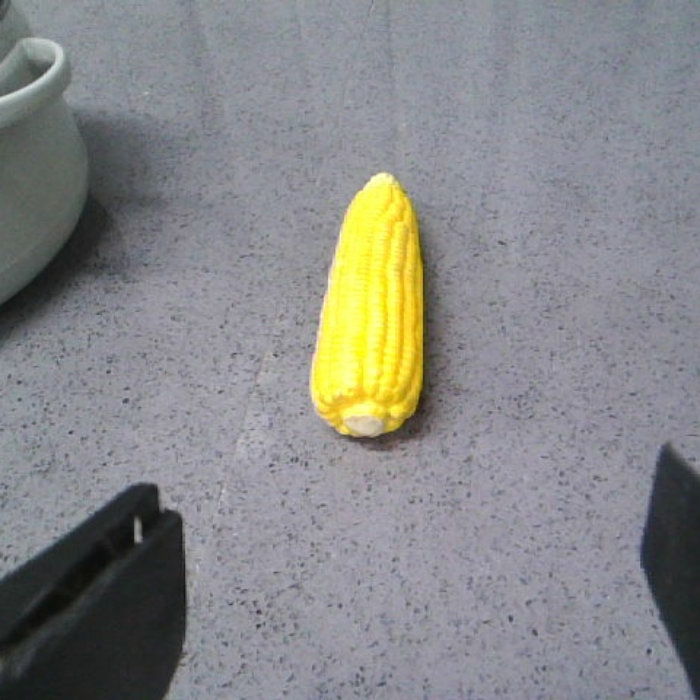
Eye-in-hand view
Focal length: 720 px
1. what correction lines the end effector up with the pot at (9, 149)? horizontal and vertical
Along its own axes, the gripper should go toward the pot at (9, 149) by 19.1 cm to the left and 3.1 cm up.
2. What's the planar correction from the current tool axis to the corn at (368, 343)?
The alignment correction needed for the corn at (368, 343) in the end effector's frame is 1.7 cm to the left and 4.6 cm down.
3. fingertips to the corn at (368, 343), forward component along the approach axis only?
The axial distance from the jaws to the corn at (368, 343) is 20.0 cm.
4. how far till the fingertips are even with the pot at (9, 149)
The gripper's remaining advance to be level with the pot at (9, 149) is 25.9 cm.
